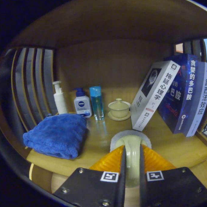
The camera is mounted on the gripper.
<question>Say the depth of the folded blue towel near (56,134). Give it in centimetres.</question>
<answer>22.0</answer>
<question>Which of the two, the blue cap near (95,91) or point (189,160), is further from the camera?</question>
<answer>blue cap near (95,91)</answer>
<question>Along the viewing direction, how far away is the white pump bottle near (59,98) (centimetres)?</question>
<answer>37.4</answer>
